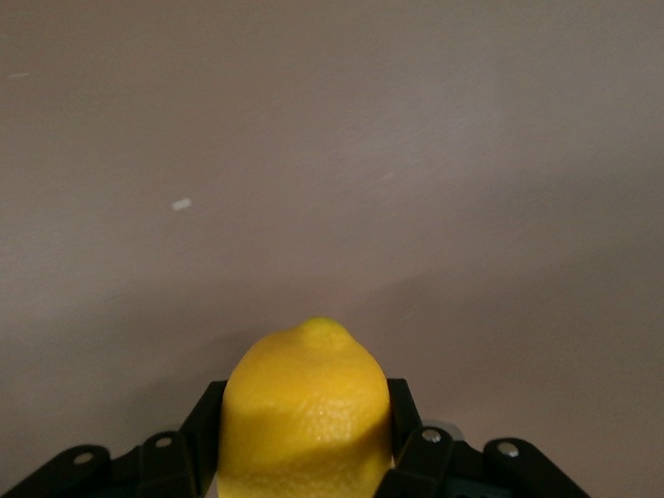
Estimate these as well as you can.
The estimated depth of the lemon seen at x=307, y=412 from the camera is 12.0 cm.
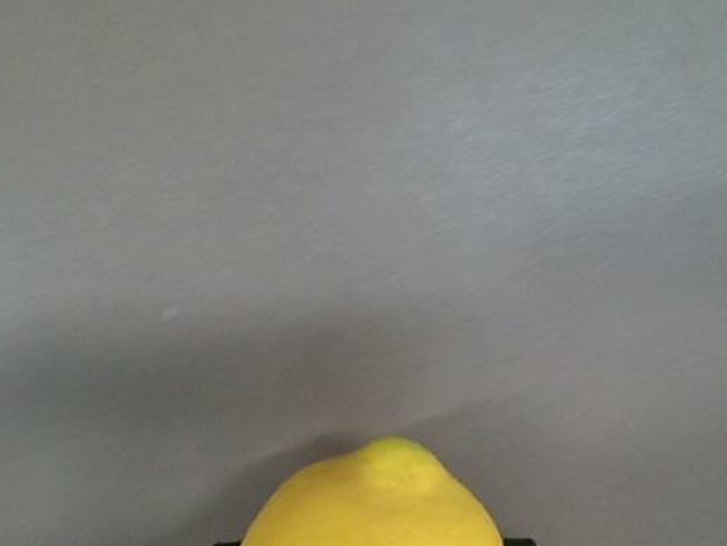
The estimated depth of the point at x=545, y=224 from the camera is 17.6 cm.
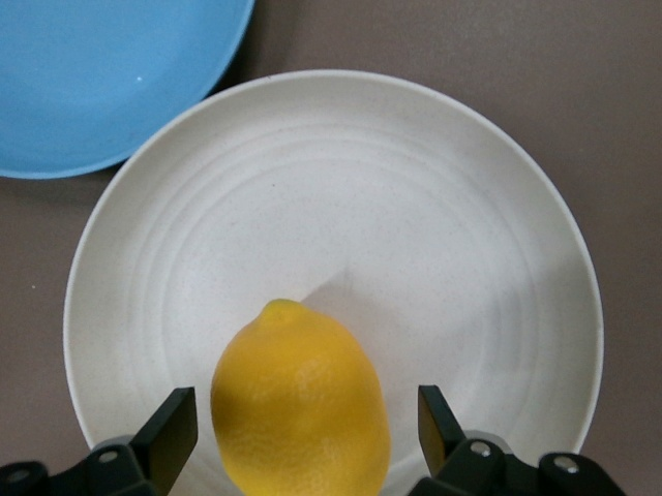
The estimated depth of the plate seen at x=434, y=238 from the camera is 17.3 cm.
